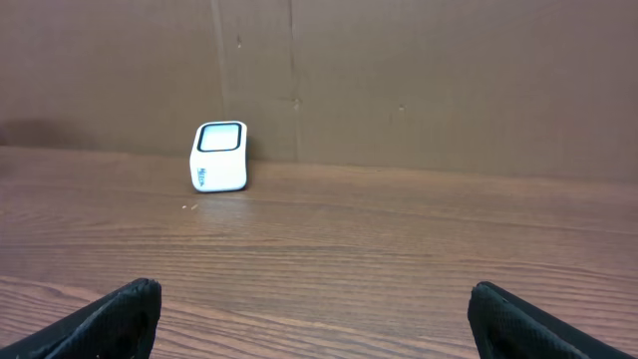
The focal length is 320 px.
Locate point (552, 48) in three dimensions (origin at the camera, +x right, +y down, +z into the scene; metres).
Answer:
(0.359, -0.197, 0.485)

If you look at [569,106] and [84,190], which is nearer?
[569,106]

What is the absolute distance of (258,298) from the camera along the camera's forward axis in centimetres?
33.4

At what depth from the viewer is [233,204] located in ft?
1.670

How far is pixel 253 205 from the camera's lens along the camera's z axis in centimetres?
50.5

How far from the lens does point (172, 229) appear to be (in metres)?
0.449

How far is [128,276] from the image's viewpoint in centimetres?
36.6

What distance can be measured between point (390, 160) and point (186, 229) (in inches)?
14.76

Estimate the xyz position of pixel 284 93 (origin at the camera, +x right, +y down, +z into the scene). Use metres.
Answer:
(-0.059, -0.158, 0.601)

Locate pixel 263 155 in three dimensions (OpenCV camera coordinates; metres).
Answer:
(-0.107, -0.048, 0.664)

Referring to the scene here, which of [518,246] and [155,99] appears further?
[155,99]

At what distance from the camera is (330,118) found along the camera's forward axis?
1.977 feet

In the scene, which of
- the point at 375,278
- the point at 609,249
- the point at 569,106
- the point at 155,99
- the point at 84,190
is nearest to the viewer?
the point at 375,278

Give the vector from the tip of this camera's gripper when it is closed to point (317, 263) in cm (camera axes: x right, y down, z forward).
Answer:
(0.2, 6.6, 28.7)

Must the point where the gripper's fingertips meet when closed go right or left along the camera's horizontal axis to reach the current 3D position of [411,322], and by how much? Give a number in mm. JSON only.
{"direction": "right", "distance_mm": 90}

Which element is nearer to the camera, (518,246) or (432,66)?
(518,246)

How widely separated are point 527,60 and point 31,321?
0.712m

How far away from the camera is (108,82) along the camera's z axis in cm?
67.2

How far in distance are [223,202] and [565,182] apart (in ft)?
1.900

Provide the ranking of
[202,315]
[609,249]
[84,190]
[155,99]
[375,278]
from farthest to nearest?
[155,99] > [84,190] > [609,249] > [375,278] > [202,315]

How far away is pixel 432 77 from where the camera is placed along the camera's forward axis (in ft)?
1.762

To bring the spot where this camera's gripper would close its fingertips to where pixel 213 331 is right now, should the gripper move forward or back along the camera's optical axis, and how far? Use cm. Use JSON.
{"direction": "forward", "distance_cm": 20.4}

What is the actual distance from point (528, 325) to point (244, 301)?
30.4 centimetres

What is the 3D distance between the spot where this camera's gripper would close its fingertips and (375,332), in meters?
0.234

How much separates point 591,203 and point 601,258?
5.96 inches

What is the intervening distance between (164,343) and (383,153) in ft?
1.506

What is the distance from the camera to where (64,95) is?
70.9 cm
